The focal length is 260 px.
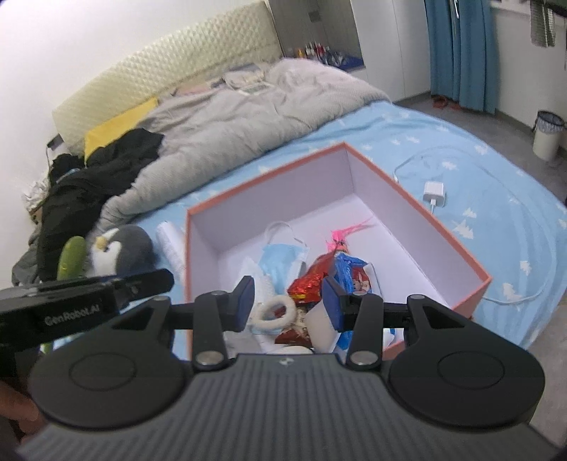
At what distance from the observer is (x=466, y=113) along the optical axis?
1627mm

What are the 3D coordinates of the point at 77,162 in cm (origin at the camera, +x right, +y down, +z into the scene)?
(-152.8, -41.0, 142.6)

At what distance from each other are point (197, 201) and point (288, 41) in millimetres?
1643

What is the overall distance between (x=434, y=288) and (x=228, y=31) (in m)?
1.91

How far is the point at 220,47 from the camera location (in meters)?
1.51

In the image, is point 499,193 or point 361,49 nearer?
point 499,193

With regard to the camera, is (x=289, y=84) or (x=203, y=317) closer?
(x=203, y=317)

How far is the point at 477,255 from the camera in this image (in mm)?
325

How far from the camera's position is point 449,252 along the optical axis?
0.25 metres

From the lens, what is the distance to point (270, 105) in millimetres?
853

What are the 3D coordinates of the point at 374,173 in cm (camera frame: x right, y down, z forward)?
(12.9, -6.9, 37.5)

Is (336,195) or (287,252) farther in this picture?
(336,195)

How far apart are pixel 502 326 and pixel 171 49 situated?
2061mm

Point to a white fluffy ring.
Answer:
(276,312)

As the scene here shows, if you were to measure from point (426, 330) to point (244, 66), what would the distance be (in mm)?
1818

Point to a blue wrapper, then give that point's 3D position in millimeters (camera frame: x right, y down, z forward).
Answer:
(349, 268), at (78, 62, 323)

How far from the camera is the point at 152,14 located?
4.064ft

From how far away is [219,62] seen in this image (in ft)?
5.13

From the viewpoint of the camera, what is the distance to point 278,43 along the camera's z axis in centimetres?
163.1
